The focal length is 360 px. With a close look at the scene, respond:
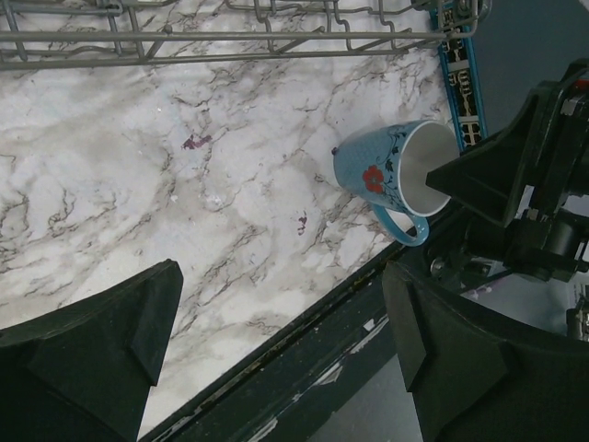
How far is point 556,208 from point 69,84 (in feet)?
1.154

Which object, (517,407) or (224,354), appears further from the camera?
(224,354)

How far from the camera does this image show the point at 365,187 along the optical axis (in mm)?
340

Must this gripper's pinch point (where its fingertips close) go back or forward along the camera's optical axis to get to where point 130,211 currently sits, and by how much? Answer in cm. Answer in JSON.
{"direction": "forward", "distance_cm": 13.6}

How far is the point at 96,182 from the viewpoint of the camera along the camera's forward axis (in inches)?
10.59

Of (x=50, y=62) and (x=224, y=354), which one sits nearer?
(x=50, y=62)

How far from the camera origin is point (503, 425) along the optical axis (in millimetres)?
70

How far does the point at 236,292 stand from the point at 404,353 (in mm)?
239

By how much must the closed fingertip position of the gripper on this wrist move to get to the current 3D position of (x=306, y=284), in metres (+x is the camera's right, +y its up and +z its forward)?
(0.016, -0.046, 0.242)

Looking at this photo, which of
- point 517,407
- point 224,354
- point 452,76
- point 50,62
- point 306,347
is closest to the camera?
point 517,407

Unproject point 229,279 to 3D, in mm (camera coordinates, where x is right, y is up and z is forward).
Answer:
(-64, -51, 342)

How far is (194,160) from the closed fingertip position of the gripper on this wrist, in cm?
19.1

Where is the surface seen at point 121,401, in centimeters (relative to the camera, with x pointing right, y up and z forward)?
(-5.0, -5.0, 10.1)

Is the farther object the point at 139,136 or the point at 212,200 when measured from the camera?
the point at 212,200

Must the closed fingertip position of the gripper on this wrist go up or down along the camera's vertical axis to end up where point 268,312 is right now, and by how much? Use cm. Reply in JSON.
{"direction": "down", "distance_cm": 7.1}

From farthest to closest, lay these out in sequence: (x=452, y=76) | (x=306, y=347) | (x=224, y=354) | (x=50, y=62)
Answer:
(x=452, y=76) → (x=306, y=347) → (x=224, y=354) → (x=50, y=62)

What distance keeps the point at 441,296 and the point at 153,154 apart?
0.254 metres

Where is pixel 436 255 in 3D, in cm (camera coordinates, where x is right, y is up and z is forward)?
(19.1, -4.1, 49.5)

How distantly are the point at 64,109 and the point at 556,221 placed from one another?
19.42 inches

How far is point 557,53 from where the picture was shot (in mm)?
507

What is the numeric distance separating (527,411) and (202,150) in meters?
0.290

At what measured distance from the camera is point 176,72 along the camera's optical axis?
286 mm

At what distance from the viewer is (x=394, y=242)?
456mm

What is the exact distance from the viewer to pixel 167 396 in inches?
12.90

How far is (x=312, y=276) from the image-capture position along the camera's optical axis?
0.394 metres

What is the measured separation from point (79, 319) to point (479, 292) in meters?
0.606

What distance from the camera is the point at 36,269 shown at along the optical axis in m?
0.258
